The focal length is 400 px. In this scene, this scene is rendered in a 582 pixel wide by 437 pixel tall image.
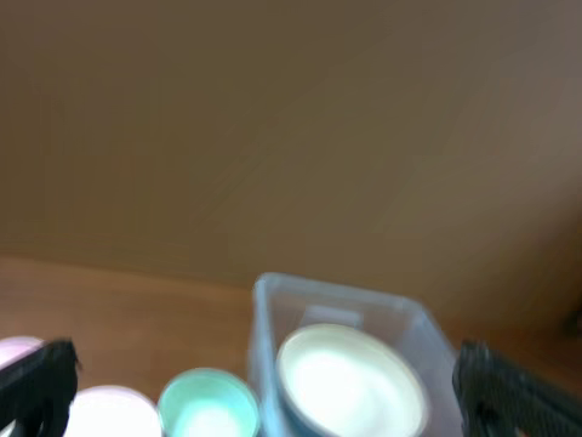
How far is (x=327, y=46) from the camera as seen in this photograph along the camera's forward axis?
582 millimetres

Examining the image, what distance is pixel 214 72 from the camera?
57.2 cm

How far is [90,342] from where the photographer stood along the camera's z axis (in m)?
0.549

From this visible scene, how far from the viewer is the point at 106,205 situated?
644mm

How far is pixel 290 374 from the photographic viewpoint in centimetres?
53.2

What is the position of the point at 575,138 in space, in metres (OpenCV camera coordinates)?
(0.516, -0.144, 0.740)

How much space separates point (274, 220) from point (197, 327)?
0.749 ft

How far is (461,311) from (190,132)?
0.712 m

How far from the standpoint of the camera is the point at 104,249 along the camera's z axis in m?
0.681

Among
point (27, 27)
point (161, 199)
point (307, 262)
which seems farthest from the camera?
point (307, 262)

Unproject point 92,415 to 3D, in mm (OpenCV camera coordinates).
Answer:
(-226, 225, 432)

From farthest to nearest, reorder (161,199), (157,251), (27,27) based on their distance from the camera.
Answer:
1. (157,251)
2. (161,199)
3. (27,27)

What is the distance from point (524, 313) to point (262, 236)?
67.5 centimetres

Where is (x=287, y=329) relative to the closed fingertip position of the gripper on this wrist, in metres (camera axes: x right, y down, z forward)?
(0.001, 0.143, 0.532)

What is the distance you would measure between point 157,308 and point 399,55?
56.5 cm

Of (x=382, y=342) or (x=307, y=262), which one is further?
(x=307, y=262)

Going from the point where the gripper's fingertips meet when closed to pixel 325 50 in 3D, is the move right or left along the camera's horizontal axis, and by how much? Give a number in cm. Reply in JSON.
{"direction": "right", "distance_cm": 5.7}

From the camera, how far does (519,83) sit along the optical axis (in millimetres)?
667

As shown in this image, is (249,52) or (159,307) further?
(159,307)

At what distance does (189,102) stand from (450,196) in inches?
19.73

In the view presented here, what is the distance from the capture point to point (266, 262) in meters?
0.756

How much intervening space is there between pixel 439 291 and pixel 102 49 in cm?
78.4

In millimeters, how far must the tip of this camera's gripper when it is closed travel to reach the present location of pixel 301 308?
532

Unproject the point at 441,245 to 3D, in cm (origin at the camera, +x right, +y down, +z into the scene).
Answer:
(30.3, 5.5, 81.3)

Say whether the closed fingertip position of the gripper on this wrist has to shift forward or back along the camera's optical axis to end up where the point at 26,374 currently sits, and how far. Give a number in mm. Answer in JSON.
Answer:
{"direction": "back", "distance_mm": 22}

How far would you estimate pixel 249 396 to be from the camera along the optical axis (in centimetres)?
49.0
